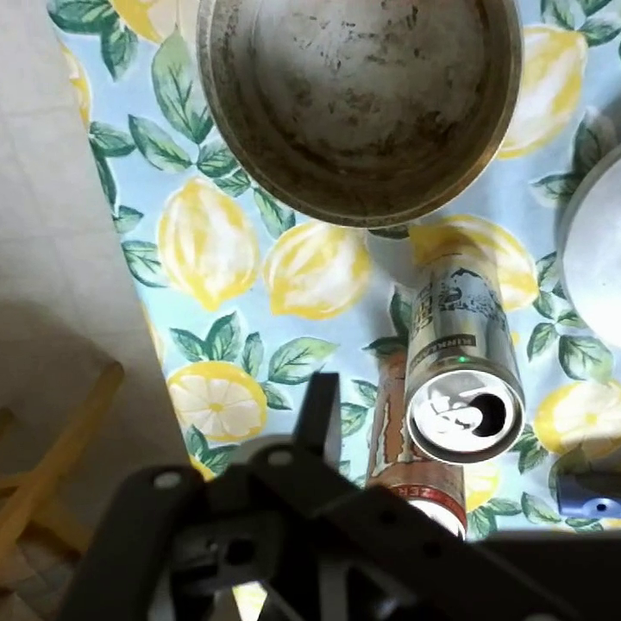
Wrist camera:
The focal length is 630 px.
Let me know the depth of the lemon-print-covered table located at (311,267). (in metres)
About 0.427 metres.
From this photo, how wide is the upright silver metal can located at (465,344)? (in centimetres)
About 5.2 centimetres.
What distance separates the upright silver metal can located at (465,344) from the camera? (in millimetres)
About 293 millimetres.
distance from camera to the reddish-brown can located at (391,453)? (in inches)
About 13.8 inches.
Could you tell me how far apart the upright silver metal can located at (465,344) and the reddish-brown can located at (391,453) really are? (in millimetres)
About 91 millimetres.
